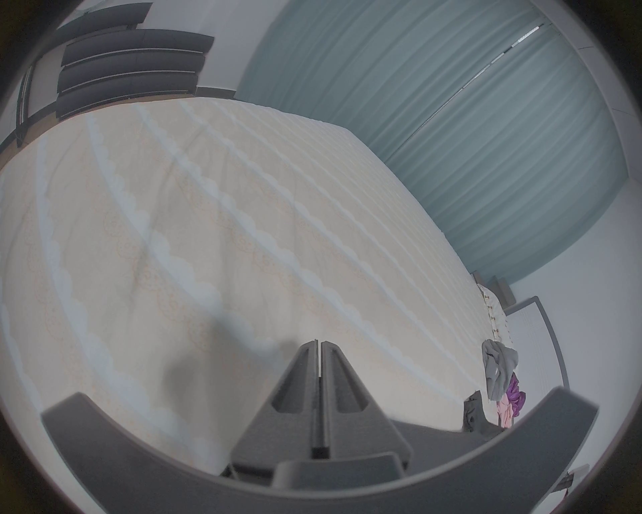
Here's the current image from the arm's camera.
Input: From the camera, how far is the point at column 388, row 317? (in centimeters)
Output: 20.7 cm.
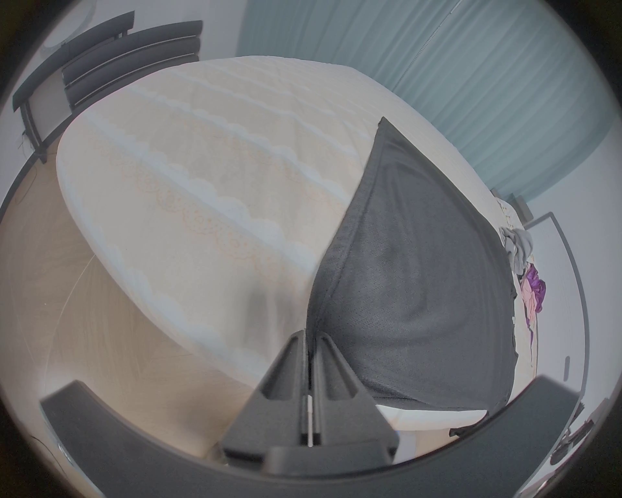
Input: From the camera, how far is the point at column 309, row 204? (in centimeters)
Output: 13.3 cm.
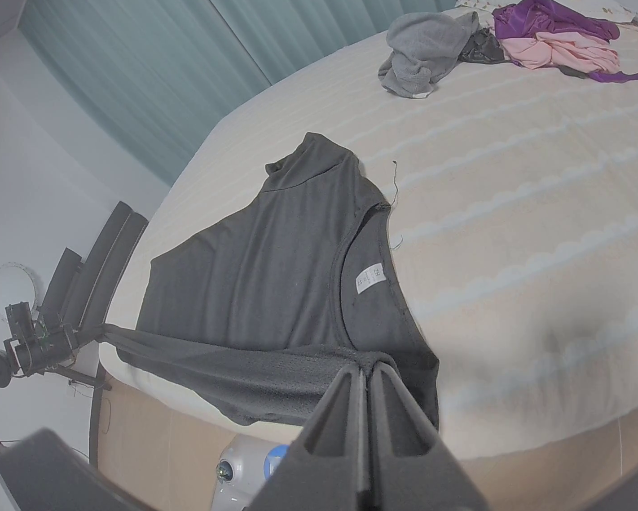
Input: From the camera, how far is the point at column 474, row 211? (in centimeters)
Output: 19.5 cm.
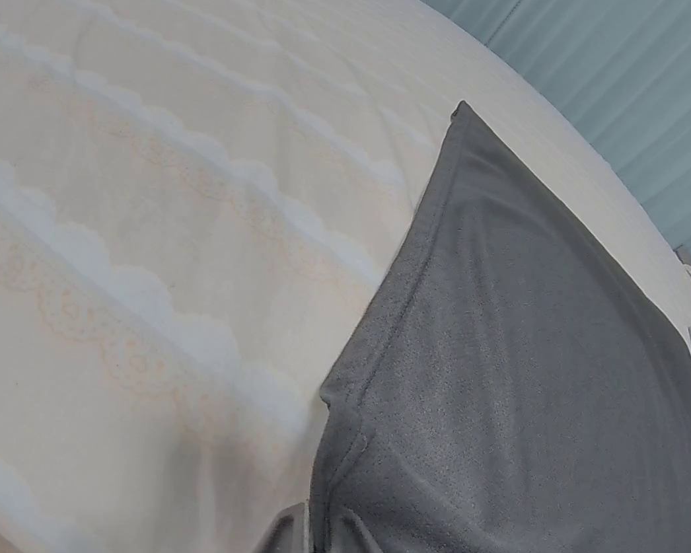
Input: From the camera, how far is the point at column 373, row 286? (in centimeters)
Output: 15.7 cm.
